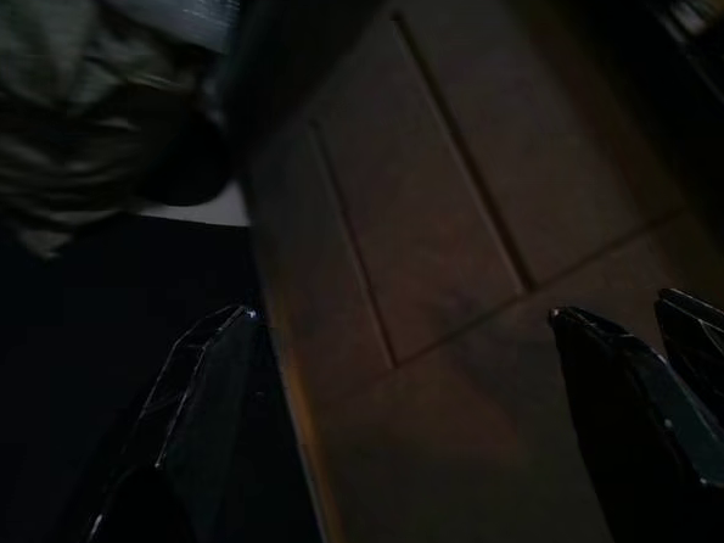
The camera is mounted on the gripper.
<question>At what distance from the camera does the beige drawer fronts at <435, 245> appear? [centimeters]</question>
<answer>68.1 cm</answer>
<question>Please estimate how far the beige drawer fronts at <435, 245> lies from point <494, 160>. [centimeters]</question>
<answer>14.0 cm</answer>
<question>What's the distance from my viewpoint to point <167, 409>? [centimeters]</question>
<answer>7.2 cm</answer>
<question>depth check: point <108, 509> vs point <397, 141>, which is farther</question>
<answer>point <397, 141></answer>
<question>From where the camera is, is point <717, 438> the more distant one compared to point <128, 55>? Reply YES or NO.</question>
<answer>NO</answer>
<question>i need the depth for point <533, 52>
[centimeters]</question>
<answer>56.8 cm</answer>
